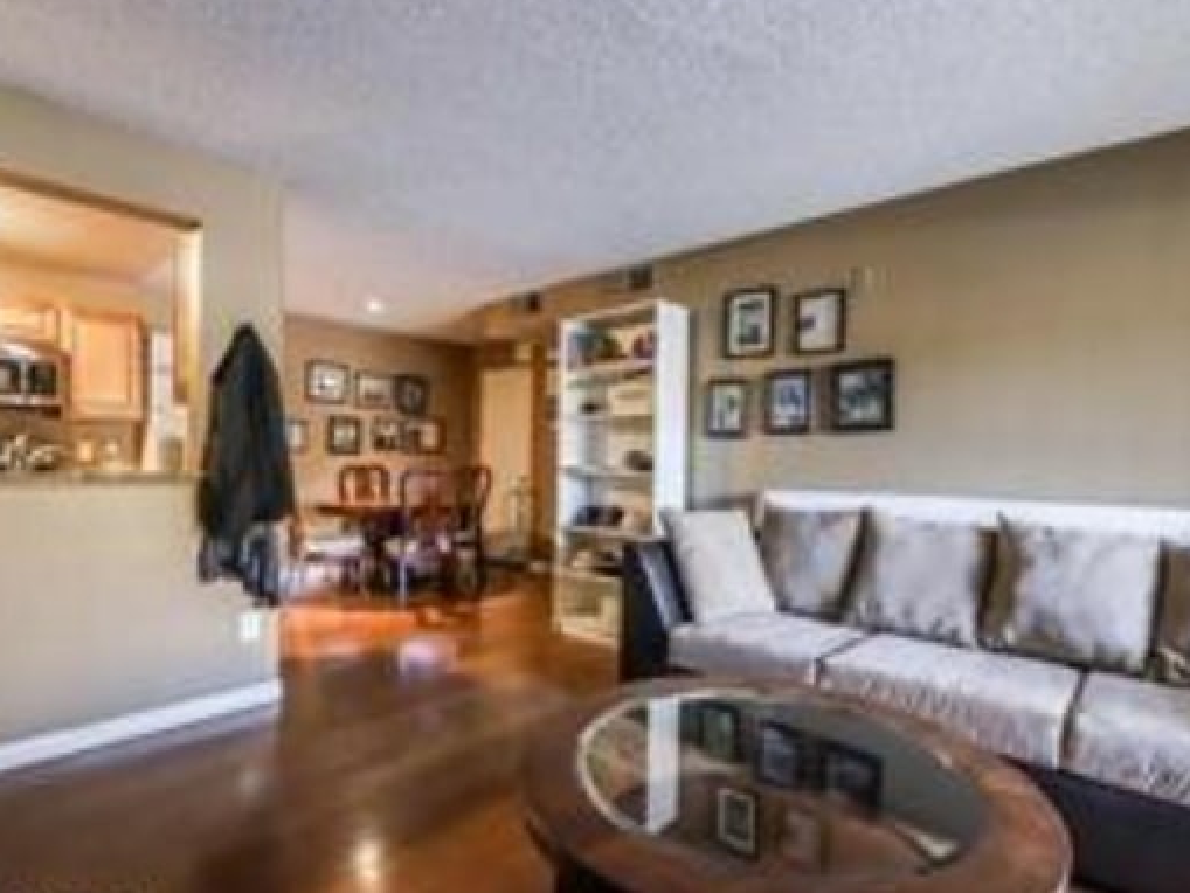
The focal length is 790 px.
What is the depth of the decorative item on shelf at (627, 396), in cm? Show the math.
Opposite edges: (605, 396), (652, 396)
Real size ≈ 28.9 cm
Apparent size = 652 - 605 = 47 px
Distance from the camera = focal length × real size / apparent size = 790 × 28.9 / 47 = 485.8 cm
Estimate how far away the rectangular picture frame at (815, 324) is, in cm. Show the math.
Opposite edges: (819, 288), (819, 354)
Real size ≈ 34.9 cm
Apparent size = 354 - 288 = 66 px
Distance from the camera = focal length × real size / apparent size = 790 × 34.9 / 66 = 417.7 cm
